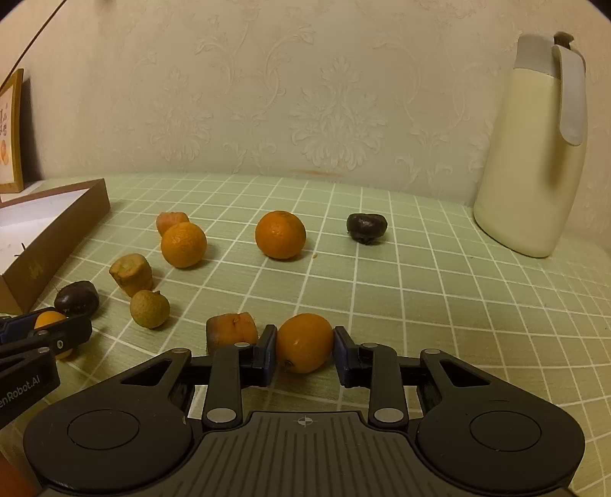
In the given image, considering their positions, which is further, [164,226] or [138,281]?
[164,226]

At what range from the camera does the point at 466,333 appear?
0.182 m

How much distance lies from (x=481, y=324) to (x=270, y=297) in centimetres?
16.5

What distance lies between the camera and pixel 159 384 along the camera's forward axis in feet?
0.214

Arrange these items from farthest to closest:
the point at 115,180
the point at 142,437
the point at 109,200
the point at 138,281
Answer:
the point at 115,180 → the point at 109,200 → the point at 138,281 → the point at 142,437

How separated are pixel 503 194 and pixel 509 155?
1.84 inches

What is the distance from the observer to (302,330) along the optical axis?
134 millimetres

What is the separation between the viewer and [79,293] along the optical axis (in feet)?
0.537

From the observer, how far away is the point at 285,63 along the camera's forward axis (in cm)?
33.0

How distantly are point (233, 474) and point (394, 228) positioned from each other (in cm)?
29.5

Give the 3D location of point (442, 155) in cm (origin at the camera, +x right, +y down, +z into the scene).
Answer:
(19.9, -15.9, 36.4)

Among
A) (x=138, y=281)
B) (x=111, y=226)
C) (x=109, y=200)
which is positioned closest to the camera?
(x=138, y=281)

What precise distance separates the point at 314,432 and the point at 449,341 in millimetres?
159

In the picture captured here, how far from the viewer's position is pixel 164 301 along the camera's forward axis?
0.175m

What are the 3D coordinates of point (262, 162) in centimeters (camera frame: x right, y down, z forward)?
(-6.9, -15.9, 42.6)

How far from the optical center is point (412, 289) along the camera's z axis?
221mm

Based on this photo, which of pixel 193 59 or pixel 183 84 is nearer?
pixel 193 59

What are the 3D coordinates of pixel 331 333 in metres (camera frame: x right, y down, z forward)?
(0.012, 0.034, 0.139)

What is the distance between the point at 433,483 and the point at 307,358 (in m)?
0.102

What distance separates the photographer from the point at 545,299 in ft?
0.689

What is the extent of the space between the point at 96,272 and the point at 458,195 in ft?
1.576

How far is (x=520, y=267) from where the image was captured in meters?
0.255

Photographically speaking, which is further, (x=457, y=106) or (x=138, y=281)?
(x=457, y=106)
